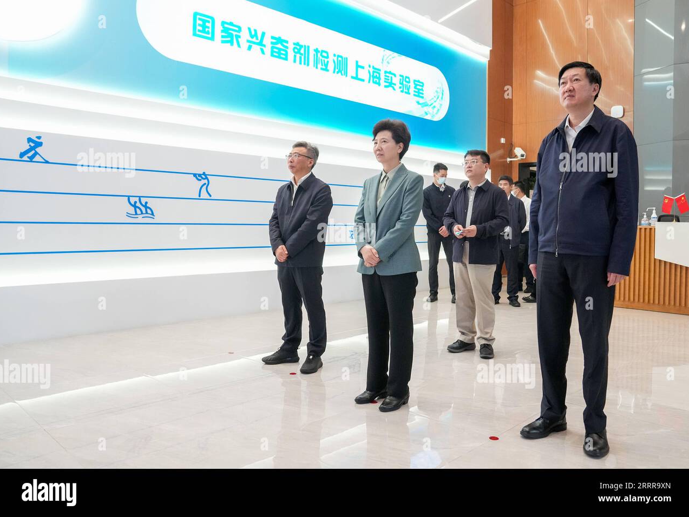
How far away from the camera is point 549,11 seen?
907 centimetres

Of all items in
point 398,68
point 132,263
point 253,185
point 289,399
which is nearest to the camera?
point 289,399

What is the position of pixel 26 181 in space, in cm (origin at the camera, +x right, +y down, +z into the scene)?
(-246, -60, 396)

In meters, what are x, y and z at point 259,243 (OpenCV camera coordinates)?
(-0.91, -0.16, 5.48)

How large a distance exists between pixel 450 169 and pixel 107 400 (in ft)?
21.5

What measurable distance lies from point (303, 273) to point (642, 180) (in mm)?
6660

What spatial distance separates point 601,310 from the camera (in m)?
2.10

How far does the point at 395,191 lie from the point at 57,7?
11.3ft

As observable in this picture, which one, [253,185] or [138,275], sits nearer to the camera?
[138,275]

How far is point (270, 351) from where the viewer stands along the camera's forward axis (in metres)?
3.78

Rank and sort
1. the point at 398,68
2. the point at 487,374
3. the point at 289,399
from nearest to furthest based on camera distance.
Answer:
the point at 289,399 < the point at 487,374 < the point at 398,68

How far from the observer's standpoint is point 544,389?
234 cm

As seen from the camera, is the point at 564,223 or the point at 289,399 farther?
the point at 289,399

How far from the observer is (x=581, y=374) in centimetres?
320

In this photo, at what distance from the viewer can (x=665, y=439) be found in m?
2.22

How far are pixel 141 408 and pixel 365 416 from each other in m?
1.12

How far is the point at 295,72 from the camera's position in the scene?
5.81 meters

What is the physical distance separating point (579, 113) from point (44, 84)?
3.98 metres

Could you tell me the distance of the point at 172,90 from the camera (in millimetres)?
4795

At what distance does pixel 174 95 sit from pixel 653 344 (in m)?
4.72

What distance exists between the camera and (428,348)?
12.9ft

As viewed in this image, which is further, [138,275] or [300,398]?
[138,275]

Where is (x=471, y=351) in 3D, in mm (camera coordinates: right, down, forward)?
(982, 715, 3938)
